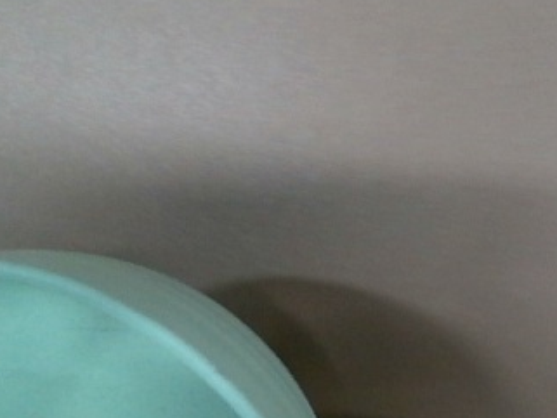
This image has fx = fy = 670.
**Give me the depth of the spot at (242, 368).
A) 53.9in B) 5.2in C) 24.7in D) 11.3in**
B

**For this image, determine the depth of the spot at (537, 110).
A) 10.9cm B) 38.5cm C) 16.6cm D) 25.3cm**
C

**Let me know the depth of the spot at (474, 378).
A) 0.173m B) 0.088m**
A

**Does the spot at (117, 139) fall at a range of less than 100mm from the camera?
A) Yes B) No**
B

